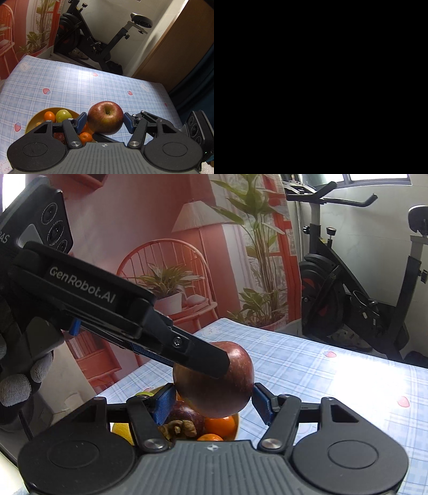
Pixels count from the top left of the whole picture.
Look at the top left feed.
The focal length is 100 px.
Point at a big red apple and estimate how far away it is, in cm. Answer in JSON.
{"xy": [105, 118], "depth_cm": 14.1}
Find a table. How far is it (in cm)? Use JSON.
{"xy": [66, 85], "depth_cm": 35.1}
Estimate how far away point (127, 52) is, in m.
1.22
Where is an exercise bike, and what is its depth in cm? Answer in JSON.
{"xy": [96, 44], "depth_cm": 77.8}
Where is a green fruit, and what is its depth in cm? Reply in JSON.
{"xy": [63, 115], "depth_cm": 23.8}
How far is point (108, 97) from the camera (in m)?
0.40
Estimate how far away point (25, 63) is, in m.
0.32
